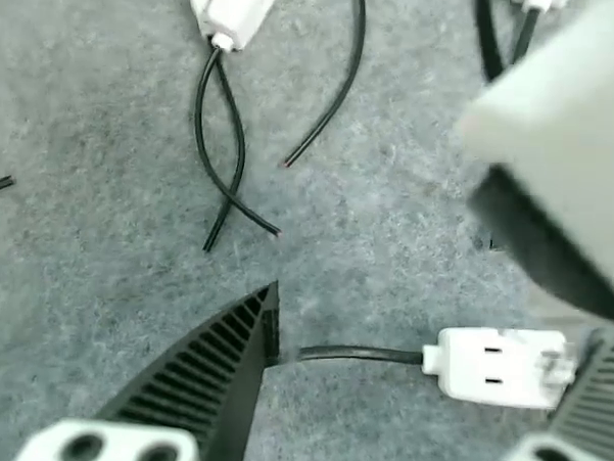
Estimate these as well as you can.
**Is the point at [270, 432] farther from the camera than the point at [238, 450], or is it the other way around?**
the point at [270, 432]

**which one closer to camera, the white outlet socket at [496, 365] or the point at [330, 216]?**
the white outlet socket at [496, 365]

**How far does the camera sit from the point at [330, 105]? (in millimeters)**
241 mm

